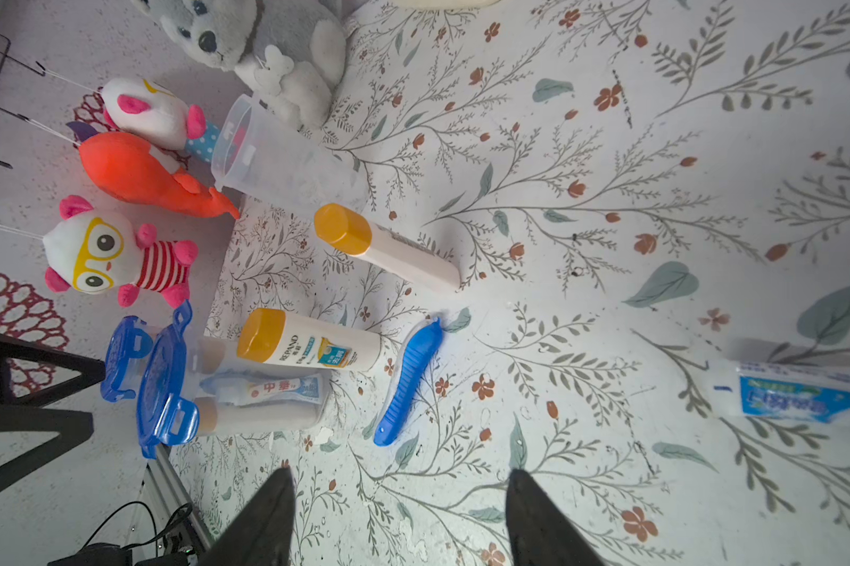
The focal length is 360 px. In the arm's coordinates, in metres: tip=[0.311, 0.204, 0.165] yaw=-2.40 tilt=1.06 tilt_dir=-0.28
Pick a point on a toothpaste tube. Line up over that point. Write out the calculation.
Toothpaste tube: pixel (785, 393)
Going straight down, the gripper lands at: (589, 466)
Error right in the picture ≈ 0.085 m
Error up in the picture ≈ 0.031 m
Picture right, in the arm's axes = (cos(yaw), sin(yaw)) = (cos(-2.40), sin(-2.40)) = (-0.737, -0.675)
Picture up, in the arm's axes = (-sin(yaw), cos(yaw)) = (0.675, -0.737)
Move = error right * picture right + error up * picture up = 0.085 * (-0.737, -0.675) + 0.031 * (0.675, -0.737) = (-0.042, -0.080) m
Target = tip + move = (0.311, 0.204) + (-0.042, -0.080) = (0.269, 0.124) m
Length of the move = sqrt((-0.042)^2 + (-0.080)^2) = 0.090 m
Lined up before moving (within 0.02 m)? 0.090 >= 0.02, so no
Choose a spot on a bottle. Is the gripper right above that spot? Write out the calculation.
Bottle: pixel (345, 229)
Going straight down, the gripper lands at: (589, 466)
Error right in the picture ≈ -0.074 m
Error up in the picture ≈ 0.117 m
Picture right, in the arm's axes = (cos(yaw), sin(yaw)) = (cos(-2.40), sin(-2.40)) = (-0.737, -0.675)
Picture up, in the arm's axes = (-sin(yaw), cos(yaw)) = (0.675, -0.737)
Move = error right * picture right + error up * picture up = -0.074 * (-0.737, -0.675) + 0.117 * (0.675, -0.737) = (0.134, -0.036) m
Target = tip + move = (0.311, 0.204) + (0.134, -0.036) = (0.445, 0.168) m
Length of the move = sqrt(0.134^2 + (-0.036)^2) = 0.139 m
Lined up (within 0.02 m)? 0.139 >= 0.02, so no
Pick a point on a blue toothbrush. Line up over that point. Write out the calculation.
Blue toothbrush: pixel (423, 342)
Going straight down, the gripper lands at: (589, 466)
Error right in the picture ≈ -0.102 m
Error up in the picture ≈ 0.078 m
Picture right, in the arm's axes = (cos(yaw), sin(yaw)) = (cos(-2.40), sin(-2.40)) = (-0.737, -0.675)
Picture up, in the arm's axes = (-sin(yaw), cos(yaw)) = (0.675, -0.737)
Move = error right * picture right + error up * picture up = -0.102 * (-0.737, -0.675) + 0.078 * (0.675, -0.737) = (0.128, 0.011) m
Target = tip + move = (0.311, 0.204) + (0.128, 0.011) = (0.439, 0.215) m
Length of the move = sqrt(0.128^2 + 0.011^2) = 0.128 m
Lined up before moving (within 0.02 m)? 0.128 >= 0.02, so no
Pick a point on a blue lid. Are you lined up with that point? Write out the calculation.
Blue lid: pixel (129, 342)
Going straight down, the gripper lands at: (589, 466)
Error right in the picture ≈ -0.419 m
Error up in the picture ≈ 0.103 m
Picture right, in the arm's axes = (cos(yaw), sin(yaw)) = (cos(-2.40), sin(-2.40)) = (-0.737, -0.675)
Picture up, in the arm's axes = (-sin(yaw), cos(yaw)) = (0.675, -0.737)
Move = error right * picture right + error up * picture up = -0.419 * (-0.737, -0.675) + 0.103 * (0.675, -0.737) = (0.378, 0.207) m
Target = tip + move = (0.311, 0.204) + (0.378, 0.207) = (0.689, 0.411) m
Length of the move = sqrt(0.378^2 + 0.207^2) = 0.431 m
Lined up (within 0.02 m)? 0.431 >= 0.02, so no
